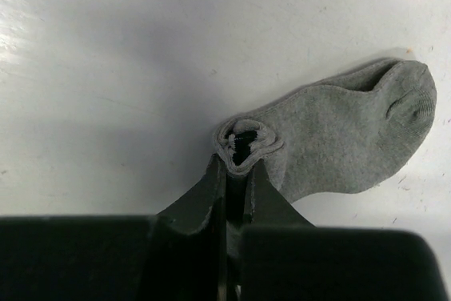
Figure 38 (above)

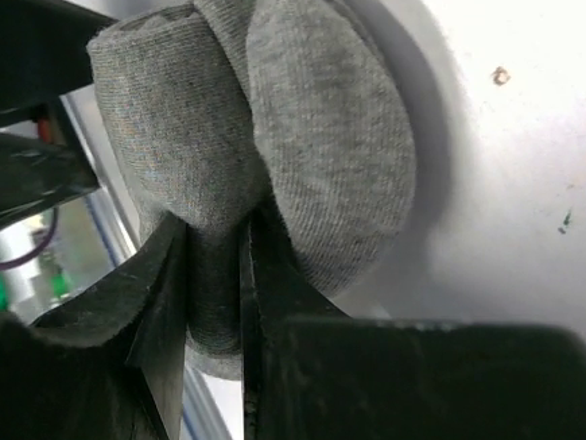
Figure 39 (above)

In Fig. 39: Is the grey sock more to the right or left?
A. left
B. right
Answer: A
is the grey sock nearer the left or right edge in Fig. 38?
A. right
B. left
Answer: A
